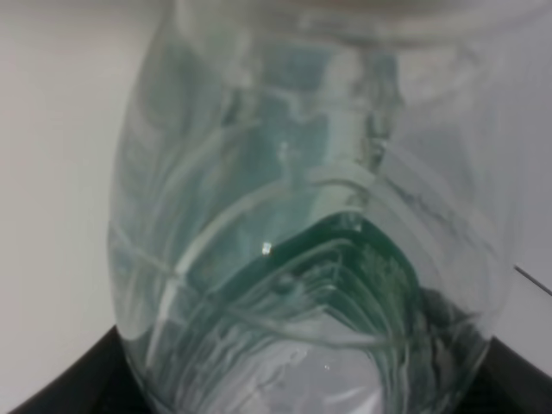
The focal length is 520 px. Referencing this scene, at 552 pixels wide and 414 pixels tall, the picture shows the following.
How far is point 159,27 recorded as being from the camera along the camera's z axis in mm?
196

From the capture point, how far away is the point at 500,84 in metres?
0.22

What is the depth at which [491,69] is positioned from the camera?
22.1cm

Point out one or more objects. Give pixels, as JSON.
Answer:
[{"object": "drink", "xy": [310, 216]}]
